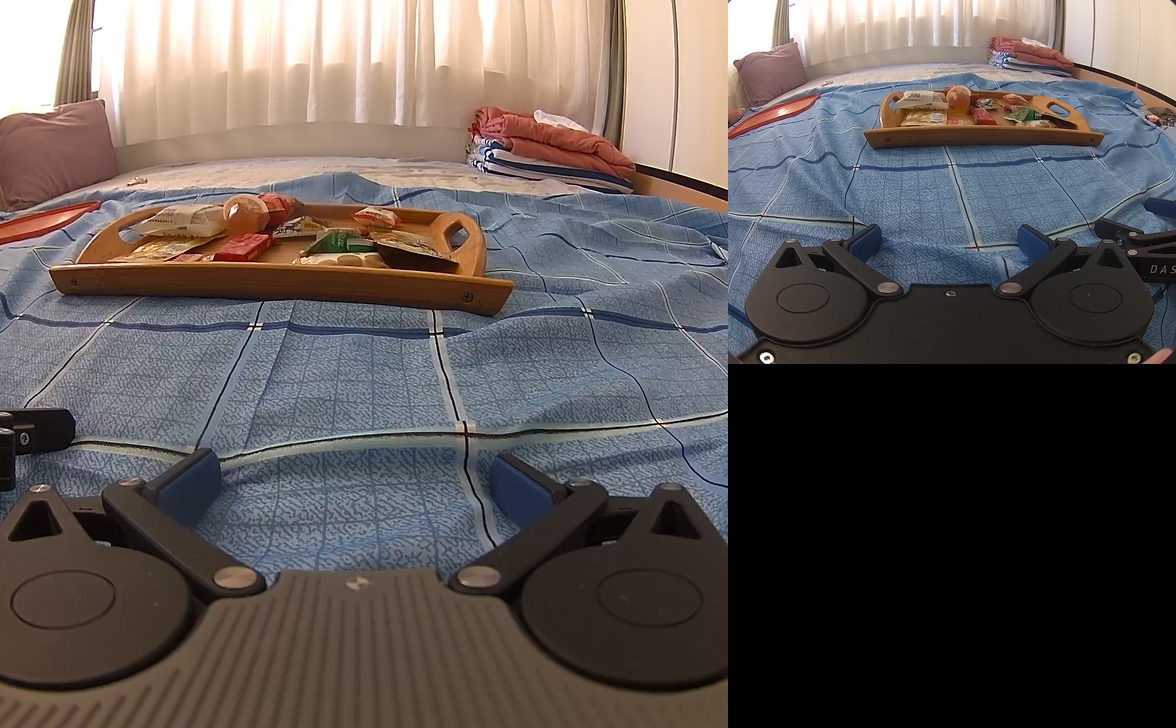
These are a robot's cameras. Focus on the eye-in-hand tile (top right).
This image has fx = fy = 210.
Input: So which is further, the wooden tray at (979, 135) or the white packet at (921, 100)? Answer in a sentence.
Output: Of the wooden tray at (979, 135) and the white packet at (921, 100), the one sitting further away is the white packet.
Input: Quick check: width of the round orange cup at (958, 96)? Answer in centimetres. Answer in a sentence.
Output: A gripper closing on the round orange cup at (958, 96) needs an opening of about 4.7 centimetres.
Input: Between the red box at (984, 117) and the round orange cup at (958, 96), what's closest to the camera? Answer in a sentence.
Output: Between the red box at (984, 117) and the round orange cup at (958, 96), the one that comes first in depth is the red box.
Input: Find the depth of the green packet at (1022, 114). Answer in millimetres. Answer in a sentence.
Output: The green packet at (1022, 114) sits 321 millimetres from the camera.
